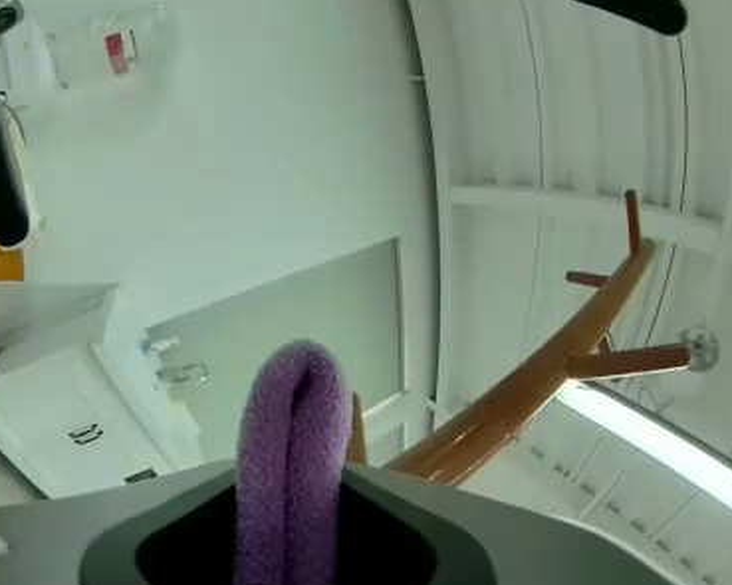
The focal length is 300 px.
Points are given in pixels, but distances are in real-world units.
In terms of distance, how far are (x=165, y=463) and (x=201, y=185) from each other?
1.210 m

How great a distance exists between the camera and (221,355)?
4.843 ft

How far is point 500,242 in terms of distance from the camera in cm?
188.0

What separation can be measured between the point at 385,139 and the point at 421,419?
2488mm

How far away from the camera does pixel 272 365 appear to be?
0.086 meters

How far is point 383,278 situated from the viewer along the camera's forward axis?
2.090m

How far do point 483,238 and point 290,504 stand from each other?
210.2 centimetres

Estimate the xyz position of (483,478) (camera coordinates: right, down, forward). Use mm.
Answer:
(1225, 1779, 2642)

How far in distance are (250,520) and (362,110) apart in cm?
184.2

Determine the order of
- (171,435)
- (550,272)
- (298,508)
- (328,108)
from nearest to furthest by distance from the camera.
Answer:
(298,508) → (171,435) → (328,108) → (550,272)

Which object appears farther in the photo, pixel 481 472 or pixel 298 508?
pixel 481 472

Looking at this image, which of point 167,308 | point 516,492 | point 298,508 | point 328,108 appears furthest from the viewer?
point 516,492

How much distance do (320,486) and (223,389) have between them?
5.766 feet

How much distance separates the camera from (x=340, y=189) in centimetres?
161.6

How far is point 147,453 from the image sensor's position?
85.1cm

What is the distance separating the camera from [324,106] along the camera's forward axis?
1.418m

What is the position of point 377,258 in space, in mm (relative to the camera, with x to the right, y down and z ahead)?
(80, -221, 1987)

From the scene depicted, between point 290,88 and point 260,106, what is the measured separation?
18.7 cm

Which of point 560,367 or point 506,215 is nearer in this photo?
point 560,367

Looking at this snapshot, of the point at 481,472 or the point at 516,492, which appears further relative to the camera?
the point at 481,472

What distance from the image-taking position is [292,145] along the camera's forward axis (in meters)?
1.377

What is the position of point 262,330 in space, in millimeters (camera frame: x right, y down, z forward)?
(-575, 210, 1600)

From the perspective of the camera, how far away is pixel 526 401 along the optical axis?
174mm
